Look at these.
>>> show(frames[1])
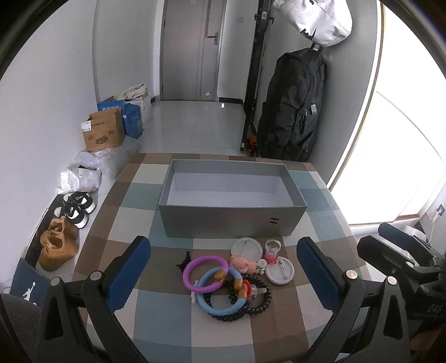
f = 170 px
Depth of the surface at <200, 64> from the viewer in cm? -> Maybe 189.1 centimeters.
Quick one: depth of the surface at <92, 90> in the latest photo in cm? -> Looks like 80.9 centimeters.
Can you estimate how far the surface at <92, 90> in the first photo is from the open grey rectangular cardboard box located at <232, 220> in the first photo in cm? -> About 135.2 centimeters, straight-line.
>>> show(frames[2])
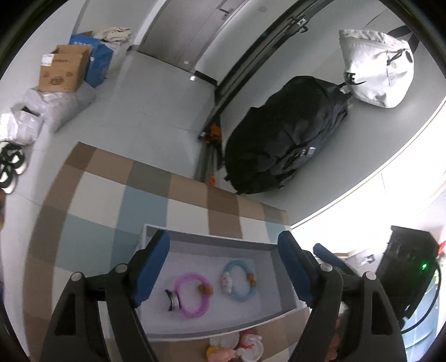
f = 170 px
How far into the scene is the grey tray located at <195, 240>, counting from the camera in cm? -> It's 16.6 centimeters away.
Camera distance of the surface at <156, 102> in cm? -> Close to 109.3 centimeters.
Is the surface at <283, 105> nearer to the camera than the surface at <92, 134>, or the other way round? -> The surface at <283, 105>, by the look of it.
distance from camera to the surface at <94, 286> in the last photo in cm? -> I'd estimate 5.4 centimeters.
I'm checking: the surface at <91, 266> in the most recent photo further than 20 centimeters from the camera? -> No
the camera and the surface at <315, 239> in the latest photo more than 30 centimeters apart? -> Yes
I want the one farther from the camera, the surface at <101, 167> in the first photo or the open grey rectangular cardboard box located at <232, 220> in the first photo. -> That's the surface at <101, 167> in the first photo.
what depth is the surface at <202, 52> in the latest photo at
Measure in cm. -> Its depth is about 165.5 centimeters.
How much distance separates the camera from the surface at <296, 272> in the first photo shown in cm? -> It's about 19.5 centimeters away.
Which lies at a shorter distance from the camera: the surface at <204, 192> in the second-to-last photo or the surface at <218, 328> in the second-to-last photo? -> Looks like the surface at <218, 328> in the second-to-last photo.
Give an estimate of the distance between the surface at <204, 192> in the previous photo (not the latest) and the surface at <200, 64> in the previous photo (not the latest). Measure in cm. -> I'd say 238.0 centimeters.
